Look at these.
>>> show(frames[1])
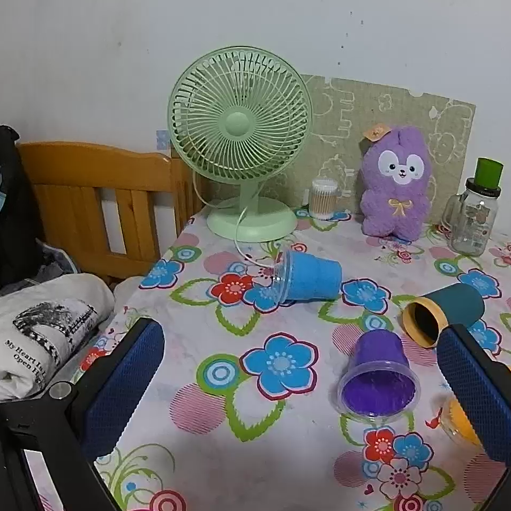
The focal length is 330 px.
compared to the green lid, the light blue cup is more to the left in this shot.
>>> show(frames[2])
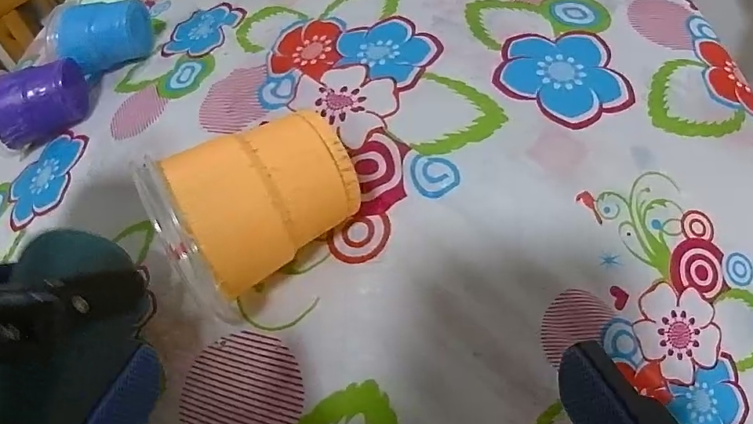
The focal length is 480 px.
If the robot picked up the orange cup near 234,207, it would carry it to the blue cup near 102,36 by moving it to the left in the frame.
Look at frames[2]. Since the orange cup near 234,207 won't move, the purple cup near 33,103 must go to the right in the image to meet it.
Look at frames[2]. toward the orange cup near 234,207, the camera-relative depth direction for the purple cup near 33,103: closer
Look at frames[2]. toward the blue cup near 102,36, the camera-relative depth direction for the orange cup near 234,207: farther
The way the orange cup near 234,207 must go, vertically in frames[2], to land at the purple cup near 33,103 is up.
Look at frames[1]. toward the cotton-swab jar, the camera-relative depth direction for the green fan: farther
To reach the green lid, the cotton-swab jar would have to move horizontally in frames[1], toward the right.
